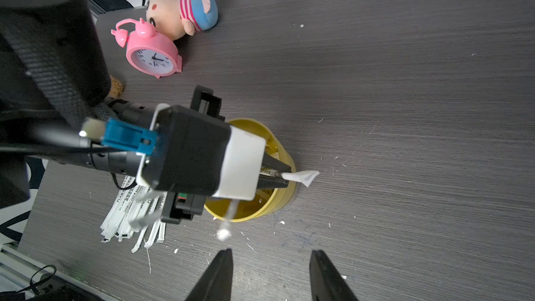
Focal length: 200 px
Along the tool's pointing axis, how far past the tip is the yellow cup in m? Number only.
0.115
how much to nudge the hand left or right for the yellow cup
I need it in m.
left: 0.006
